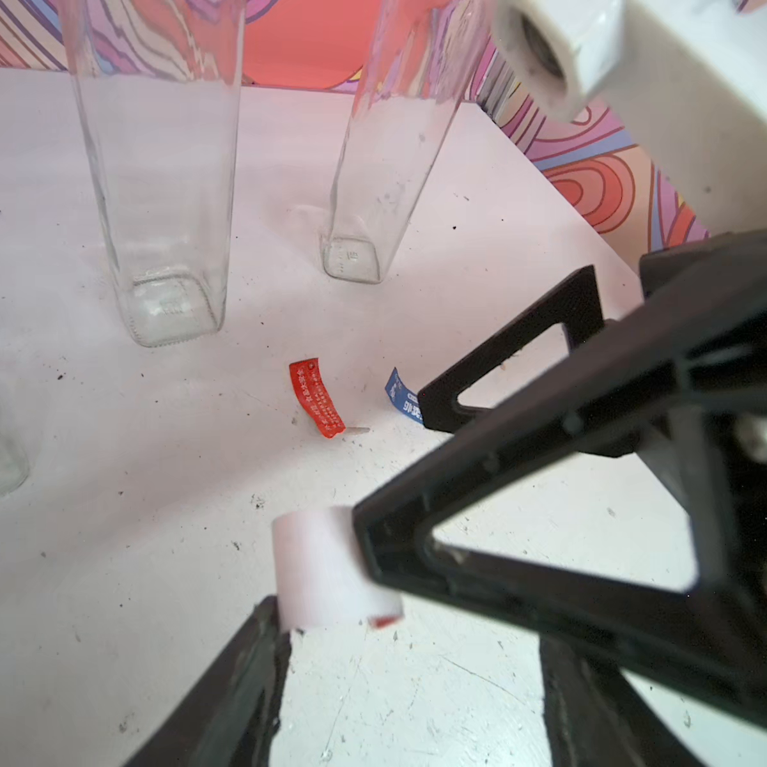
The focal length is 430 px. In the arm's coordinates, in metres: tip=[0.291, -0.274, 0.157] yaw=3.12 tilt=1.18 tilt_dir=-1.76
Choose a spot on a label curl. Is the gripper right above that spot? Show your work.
Label curl: at (332, 570)
Spot straight below the gripper: (407, 619)
Offset right in the image ≈ -0.019 m
Offset up in the image ≈ 0.006 m
Image right, in the arm's axes = (cos(yaw), sin(yaw)) = (cos(3.12), sin(3.12)) = (-1.000, 0.022)
Image up, in the arm's axes = (-sin(yaw), cos(yaw)) = (-0.022, -1.000)
Move = offset right × image right + offset up × image up = -0.019 × (-1.000, 0.022) + 0.006 × (-0.022, -1.000) = (0.019, -0.006) m
New position = tip + move = (0.291, -0.274) + (0.019, -0.006) = (0.310, -0.280) m
Distance to move = √(0.019² + (-0.006)²) = 0.01992 m
Lined up (within 0.02 m)? 0.01992 < 0.02, so yes
